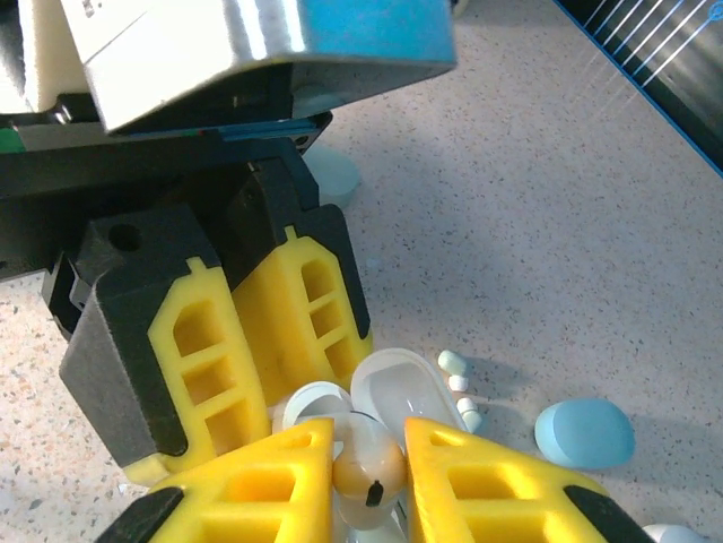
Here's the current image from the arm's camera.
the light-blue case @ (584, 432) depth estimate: 0.265m
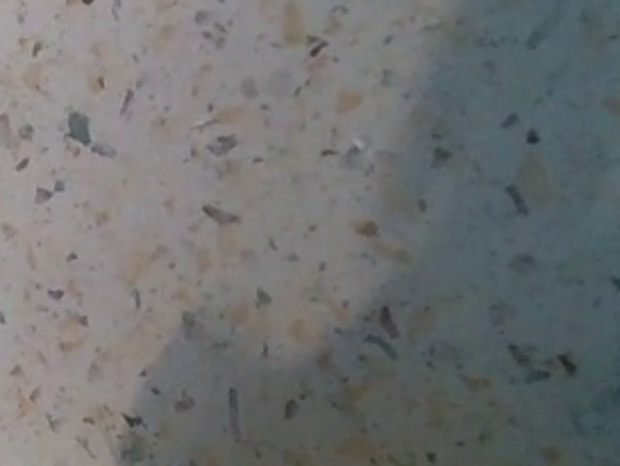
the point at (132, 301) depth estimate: 0.101m
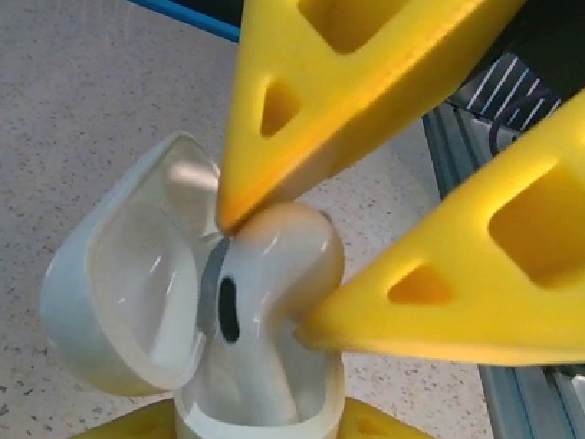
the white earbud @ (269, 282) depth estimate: 0.064m
